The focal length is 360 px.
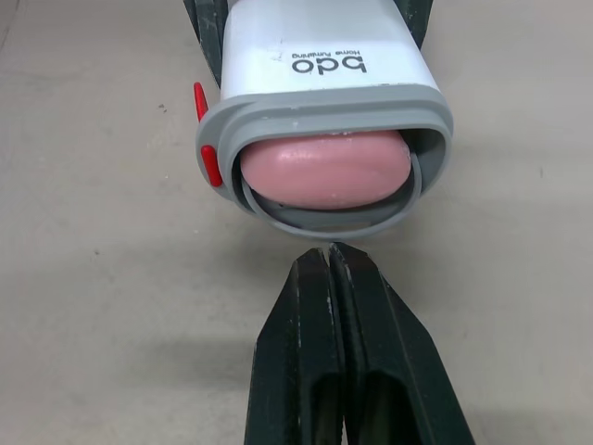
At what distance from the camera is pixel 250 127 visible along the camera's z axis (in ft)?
0.306

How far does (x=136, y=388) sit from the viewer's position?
11.0 centimetres

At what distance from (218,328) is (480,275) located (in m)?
0.092

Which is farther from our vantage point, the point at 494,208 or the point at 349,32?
the point at 494,208

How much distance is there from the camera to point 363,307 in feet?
0.217

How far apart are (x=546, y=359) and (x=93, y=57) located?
21.3cm

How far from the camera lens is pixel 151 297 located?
0.121m

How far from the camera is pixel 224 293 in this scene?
0.402ft

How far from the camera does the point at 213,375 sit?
0.112 meters

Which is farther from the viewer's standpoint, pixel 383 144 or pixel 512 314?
pixel 512 314

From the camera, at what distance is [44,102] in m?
0.151

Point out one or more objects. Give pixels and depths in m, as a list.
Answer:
- pink soap bar [324,171]: 0.095 m
- red latch [201,103]: 0.130 m

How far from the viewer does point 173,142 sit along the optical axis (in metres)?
0.146

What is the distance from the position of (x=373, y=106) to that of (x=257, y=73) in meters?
0.033

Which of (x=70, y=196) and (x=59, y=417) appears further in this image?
(x=70, y=196)

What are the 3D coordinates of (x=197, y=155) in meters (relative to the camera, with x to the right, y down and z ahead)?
(-0.028, -0.019, 0.104)

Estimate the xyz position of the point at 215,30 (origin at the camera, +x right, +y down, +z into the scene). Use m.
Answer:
(-0.029, -0.069, 0.130)

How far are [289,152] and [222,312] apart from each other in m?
0.059
